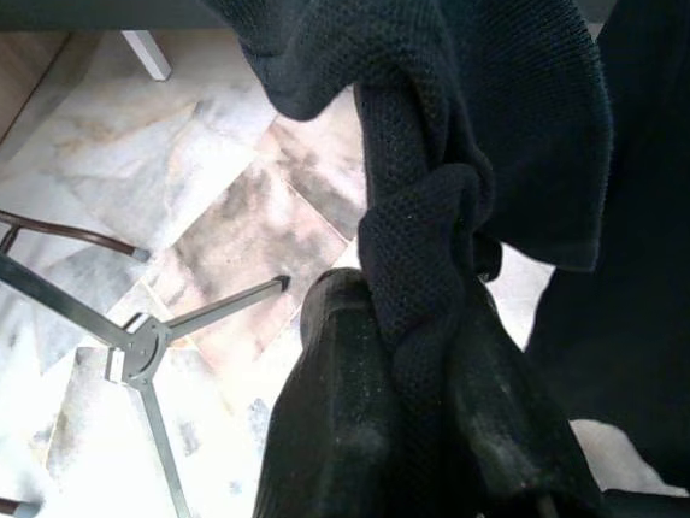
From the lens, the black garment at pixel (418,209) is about 6.1 cm away.
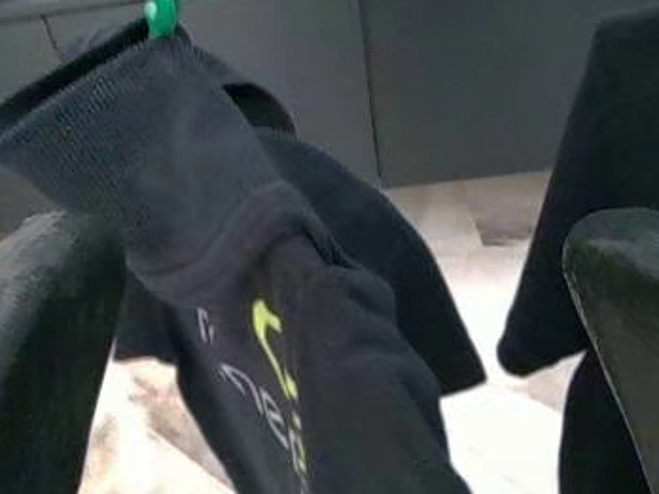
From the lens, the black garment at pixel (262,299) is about 19.6 cm away.
